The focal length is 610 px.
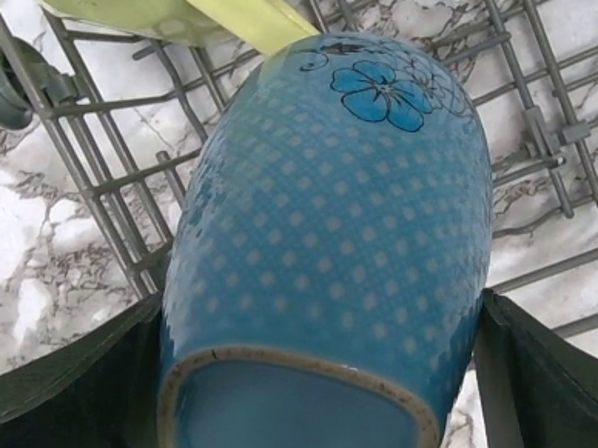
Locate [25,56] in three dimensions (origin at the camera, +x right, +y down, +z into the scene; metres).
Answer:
(-0.095, -0.059, 0.220)

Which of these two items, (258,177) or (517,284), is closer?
(258,177)

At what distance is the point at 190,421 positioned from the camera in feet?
0.372

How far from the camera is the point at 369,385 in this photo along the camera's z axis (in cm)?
9.9

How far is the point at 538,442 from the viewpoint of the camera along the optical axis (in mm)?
95

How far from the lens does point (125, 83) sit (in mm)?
295

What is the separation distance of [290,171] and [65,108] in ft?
0.420

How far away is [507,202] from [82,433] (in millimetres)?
227

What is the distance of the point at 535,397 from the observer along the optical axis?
9.7 centimetres

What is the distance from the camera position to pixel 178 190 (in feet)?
0.985

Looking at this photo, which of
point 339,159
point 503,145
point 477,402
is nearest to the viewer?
point 339,159

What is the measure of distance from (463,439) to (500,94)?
18.0 cm

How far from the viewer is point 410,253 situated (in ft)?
0.365

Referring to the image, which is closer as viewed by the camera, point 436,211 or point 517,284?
point 436,211

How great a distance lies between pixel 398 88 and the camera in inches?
5.48

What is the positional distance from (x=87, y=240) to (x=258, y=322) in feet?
0.803

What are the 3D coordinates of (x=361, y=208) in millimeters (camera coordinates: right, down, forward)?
(12, -3, 112)

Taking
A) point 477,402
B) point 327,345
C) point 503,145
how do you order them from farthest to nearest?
1. point 477,402
2. point 503,145
3. point 327,345

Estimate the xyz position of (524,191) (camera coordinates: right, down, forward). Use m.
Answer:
(0.105, -0.015, 0.273)

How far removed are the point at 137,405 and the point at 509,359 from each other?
2.81 inches

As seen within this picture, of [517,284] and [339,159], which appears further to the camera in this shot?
[517,284]

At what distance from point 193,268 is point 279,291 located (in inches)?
0.76

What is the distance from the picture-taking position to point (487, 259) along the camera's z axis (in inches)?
5.29
